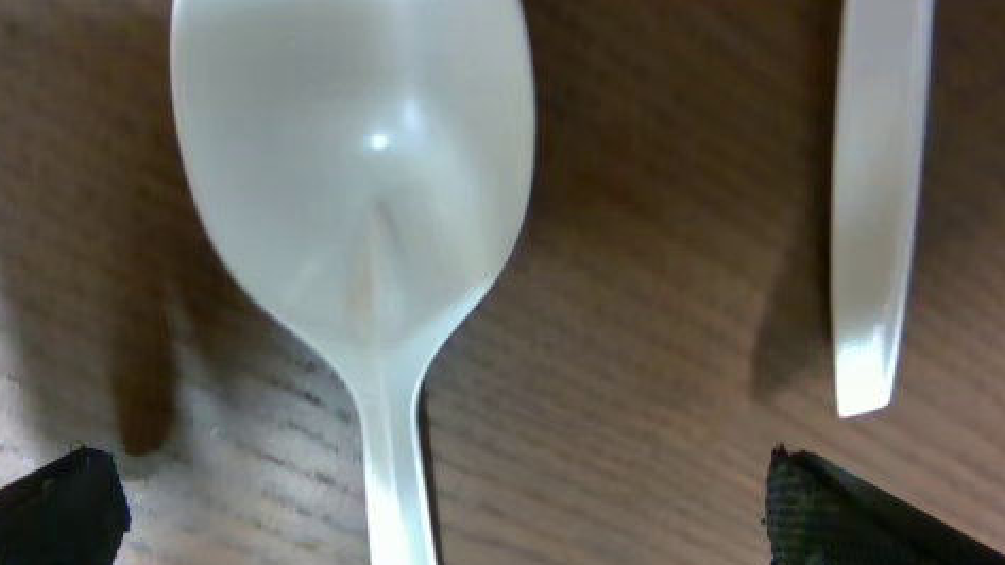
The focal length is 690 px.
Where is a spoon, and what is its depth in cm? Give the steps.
Pixel: (353, 92)
Endpoints: (213, 244), (513, 244)
Size in pixels = 513 - 213 = 300 px
True size ≈ 3.5 cm
Distance from the camera = focal length * true size / size in pixels = 690 * 3.5 / 300 = 8.1 cm
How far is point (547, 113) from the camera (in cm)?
8.4
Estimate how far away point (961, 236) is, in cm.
9.8
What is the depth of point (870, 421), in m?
0.11
